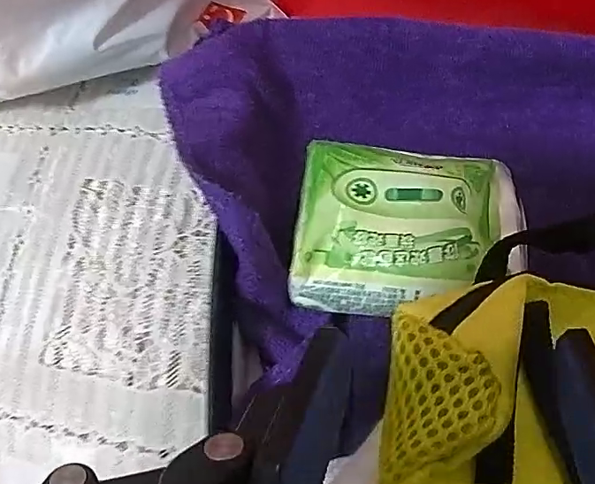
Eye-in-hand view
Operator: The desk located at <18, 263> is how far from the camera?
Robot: 19.9 centimetres or so.
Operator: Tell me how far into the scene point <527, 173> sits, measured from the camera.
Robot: Roughly 19.8 centimetres.
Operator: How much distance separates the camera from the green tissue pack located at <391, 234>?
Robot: Its depth is about 15.8 centimetres.
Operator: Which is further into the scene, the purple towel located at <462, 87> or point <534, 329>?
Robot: The purple towel located at <462, 87>, by depth.
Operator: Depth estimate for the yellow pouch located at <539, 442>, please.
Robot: About 12.4 centimetres.
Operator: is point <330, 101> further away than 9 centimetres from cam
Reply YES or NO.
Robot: YES.
